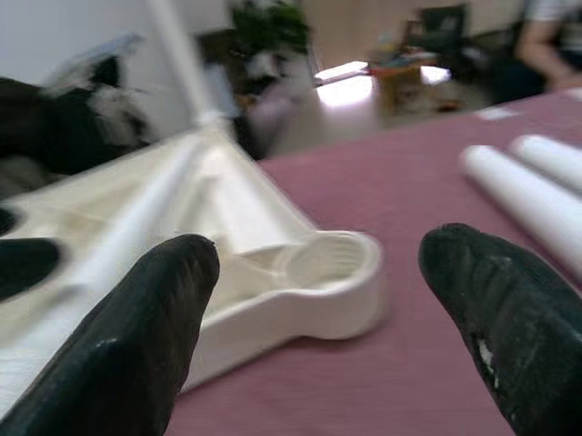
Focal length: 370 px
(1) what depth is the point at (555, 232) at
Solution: approximately 8.5 inches
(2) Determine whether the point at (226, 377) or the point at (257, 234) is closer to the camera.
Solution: the point at (226, 377)
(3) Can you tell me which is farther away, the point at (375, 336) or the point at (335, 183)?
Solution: the point at (335, 183)
